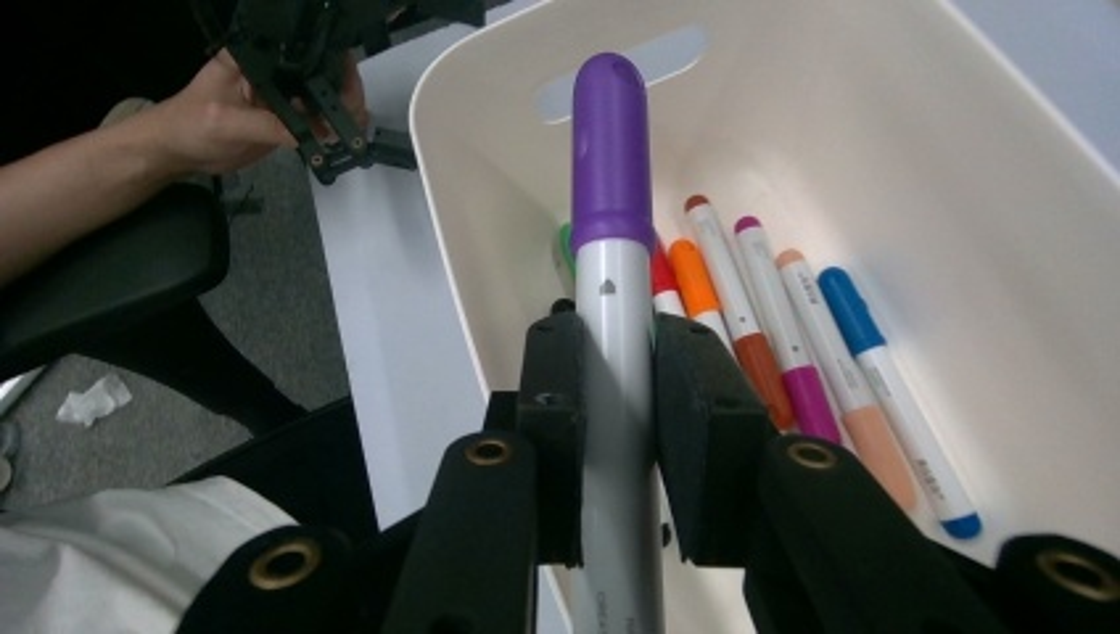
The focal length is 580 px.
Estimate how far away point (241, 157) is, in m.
0.35
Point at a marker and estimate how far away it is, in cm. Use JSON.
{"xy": [946, 495], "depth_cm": 24.5}
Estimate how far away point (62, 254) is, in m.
0.37
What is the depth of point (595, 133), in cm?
12.3
